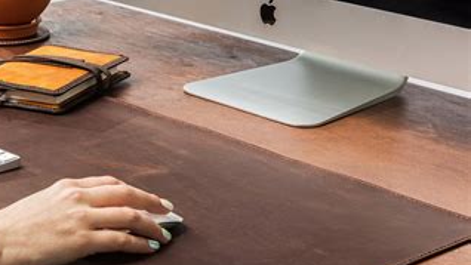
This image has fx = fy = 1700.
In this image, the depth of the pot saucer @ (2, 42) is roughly 218.7 cm.
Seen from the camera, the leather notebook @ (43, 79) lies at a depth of 195.0 cm.
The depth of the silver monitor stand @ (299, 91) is 198.7 cm.
